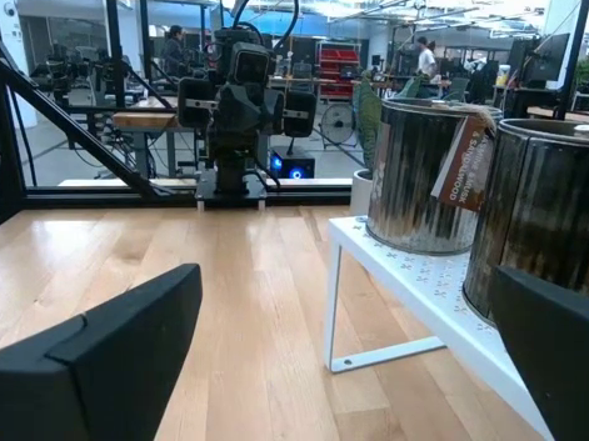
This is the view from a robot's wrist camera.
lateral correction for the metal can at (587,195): right
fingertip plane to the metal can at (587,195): 5 centimeters
